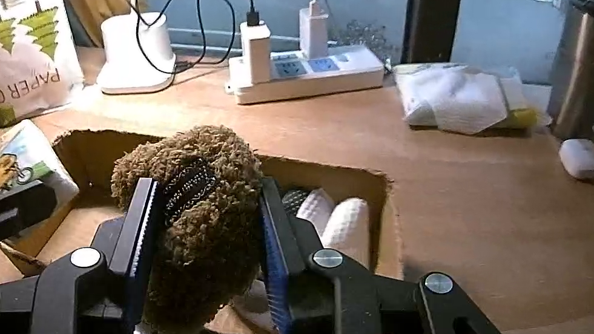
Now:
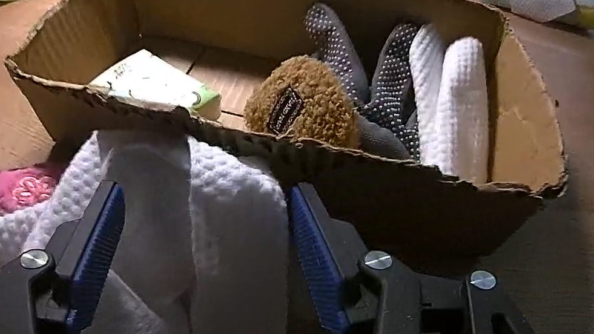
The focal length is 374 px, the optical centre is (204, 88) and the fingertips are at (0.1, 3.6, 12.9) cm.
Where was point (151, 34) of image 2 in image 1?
[99, 184]
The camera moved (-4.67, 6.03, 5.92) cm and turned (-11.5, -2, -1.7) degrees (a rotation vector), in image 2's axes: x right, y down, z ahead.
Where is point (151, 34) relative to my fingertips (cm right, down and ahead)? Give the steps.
Match in image 1: (99, 184)
Lens distortion: too large to triangulate
Depth by eye ≈ 28.3 cm
Right of the camera = (x − centre x) × depth / focal length = (151 − 204) × 28.3 / 374 = -4.0 cm
Down from the camera = (y − centre y) × depth / focal length = (34 − 88) × 28.3 / 374 = -4.1 cm
From the fingertips = (right, down, depth) − fingertips = (-4.0, -4.1, 28.3) − (0.1, 3.6, 12.9) = (-4.1, -7.7, 15.4) cm
Would closing now pinch that exact spot? no
